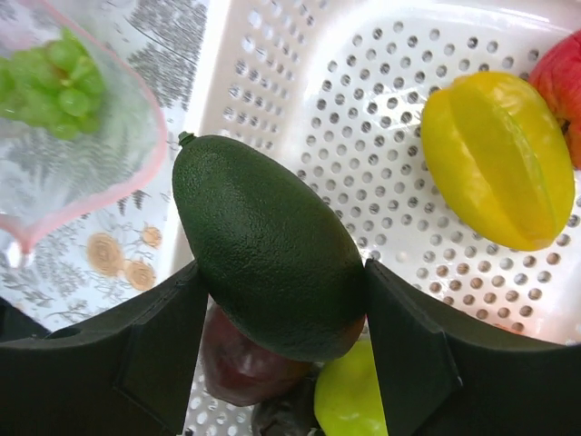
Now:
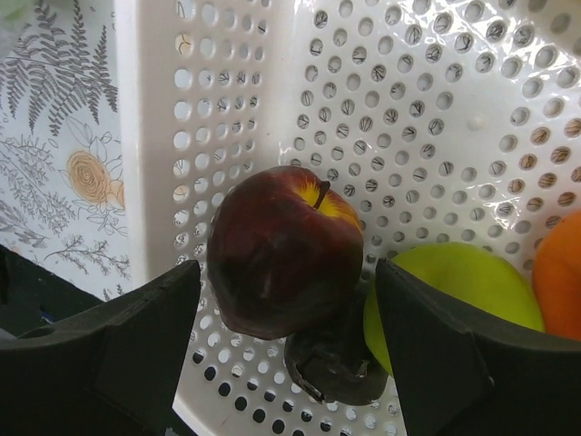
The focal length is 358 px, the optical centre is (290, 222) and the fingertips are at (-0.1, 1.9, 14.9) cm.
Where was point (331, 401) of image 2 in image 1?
out of view
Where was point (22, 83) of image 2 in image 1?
[65, 175]
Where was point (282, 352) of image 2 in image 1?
[249, 419]
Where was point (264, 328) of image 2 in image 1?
[238, 396]
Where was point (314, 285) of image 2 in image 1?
[279, 367]
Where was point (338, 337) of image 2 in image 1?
[294, 408]
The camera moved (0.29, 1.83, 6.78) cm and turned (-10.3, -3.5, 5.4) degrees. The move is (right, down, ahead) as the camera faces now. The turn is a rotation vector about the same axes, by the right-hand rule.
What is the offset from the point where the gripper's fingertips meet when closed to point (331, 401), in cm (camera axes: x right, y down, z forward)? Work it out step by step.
In image 1: out of view, so can't triangulate
Depth ~ 18.3 cm
Right of the camera = (x - centre x) * depth / focal length = (331 - 290) * 18.3 / 358 = 2.1 cm
Down from the camera = (y - centre y) * depth / focal length = (401 - 222) * 18.3 / 358 = 9.2 cm
From the fingertips = (right, down, depth) - fingertips = (2.1, 9.2, 18.3) - (-0.1, 1.9, 14.9) = (2.2, 7.3, 3.4) cm
Is that point where the fingertips would close? no
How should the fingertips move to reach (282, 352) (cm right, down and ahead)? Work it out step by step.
In image 1: (249, 419)
Lens distortion: small
Without the rotation = (249, 419) rotated by (10.3, 3.5, -5.4) degrees = (288, 343)
Disparity in y = 343 - 352 = -9 px, too small to triangulate
Depth ~ 21.8 cm
Right of the camera = (x - centre x) * depth / focal length = (282 - 290) * 21.8 / 358 = -0.5 cm
Down from the camera = (y - centre y) * depth / focal length = (352 - 222) * 21.8 / 358 = 7.9 cm
From the fingertips = (right, down, depth) - fingertips = (-0.5, 7.9, 21.8) - (-0.1, 1.9, 14.9) = (-0.4, 6.0, 6.9) cm
Is that point where the fingertips would close? no
